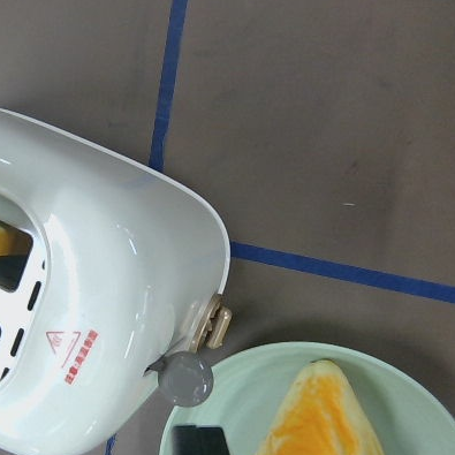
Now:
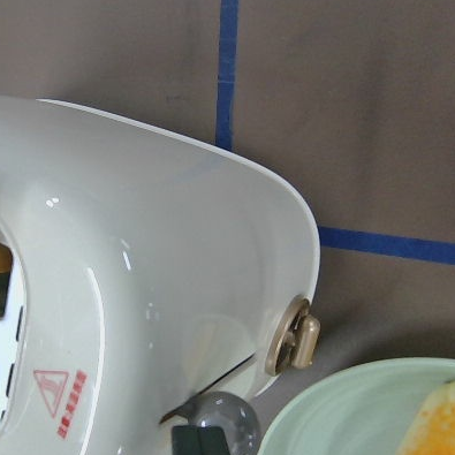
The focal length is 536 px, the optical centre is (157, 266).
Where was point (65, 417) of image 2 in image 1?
[73, 367]
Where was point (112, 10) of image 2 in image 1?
[66, 42]
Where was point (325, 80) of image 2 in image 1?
[241, 129]
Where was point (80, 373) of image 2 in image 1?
[92, 332]
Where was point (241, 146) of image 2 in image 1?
[171, 171]
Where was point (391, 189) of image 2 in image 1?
[282, 217]
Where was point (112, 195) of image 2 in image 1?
[122, 201]
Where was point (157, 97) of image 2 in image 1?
[100, 121]
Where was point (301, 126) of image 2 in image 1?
[219, 161]
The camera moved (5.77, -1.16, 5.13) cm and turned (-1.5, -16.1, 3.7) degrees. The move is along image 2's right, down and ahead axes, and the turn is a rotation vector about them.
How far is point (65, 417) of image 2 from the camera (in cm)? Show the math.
In image 1: (73, 367)
Lens distortion: small
Corrected for the turn = (73, 367) rotated by (1.5, 16.1, -3.7) degrees = (231, 353)
Parallax in x = 231 - 65 = 166 px
Pixels from centre = 231 - 157 = 74 px
Depth = (focal length * move right - pixels from centre * move ahead) / parallax = (536 * 5.77 - 74 * 5.13) / 166 = (3092.72 - 379.62) / 166 = 2713.1 / 166 = 16.3 cm
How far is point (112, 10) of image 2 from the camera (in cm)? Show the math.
In image 1: (66, 42)
Lens distortion: small
Corrected for the turn = (66, 42) rotated by (1.5, 16.1, -3.7) degrees = (203, 29)
Parallax in x = 203 - 112 = 91 px
Pixels from centre = 203 - 157 = 46 px
Depth = (focal length * move right - pixels from centre * move ahead) / parallax = (536 * 5.77 - 46 * 5.13) / 91 = (3092.72 - 235.98) / 91 = 2856.74 / 91 = 31.4 cm
